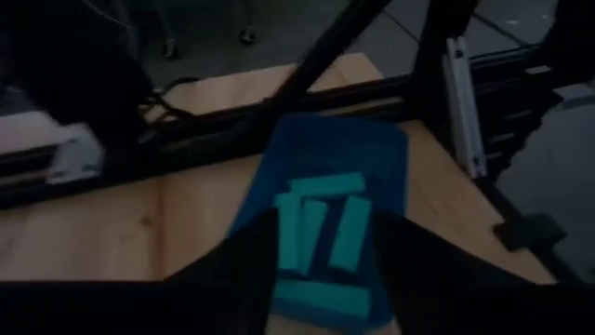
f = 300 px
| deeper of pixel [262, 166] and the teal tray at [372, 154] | the teal tray at [372, 154] |
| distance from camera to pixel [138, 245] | 292 mm |
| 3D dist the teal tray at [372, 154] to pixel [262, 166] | 116 mm |
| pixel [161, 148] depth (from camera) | 349 mm |
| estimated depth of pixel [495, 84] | 396 mm |
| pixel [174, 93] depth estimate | 452 mm |
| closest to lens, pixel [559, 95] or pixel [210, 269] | pixel [210, 269] |
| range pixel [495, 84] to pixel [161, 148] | 433 mm |
